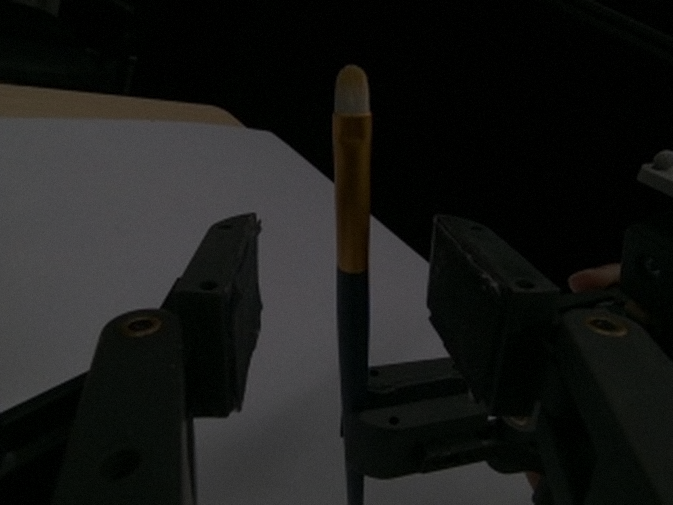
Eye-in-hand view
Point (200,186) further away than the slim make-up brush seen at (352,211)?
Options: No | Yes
Yes
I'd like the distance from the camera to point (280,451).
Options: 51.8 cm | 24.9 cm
24.9 cm
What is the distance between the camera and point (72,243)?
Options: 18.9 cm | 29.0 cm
29.0 cm
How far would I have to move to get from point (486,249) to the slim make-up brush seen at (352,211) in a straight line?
2.8 cm
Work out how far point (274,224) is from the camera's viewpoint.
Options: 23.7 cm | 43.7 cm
43.7 cm
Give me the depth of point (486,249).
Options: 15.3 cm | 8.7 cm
8.7 cm
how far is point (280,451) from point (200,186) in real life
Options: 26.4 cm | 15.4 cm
26.4 cm
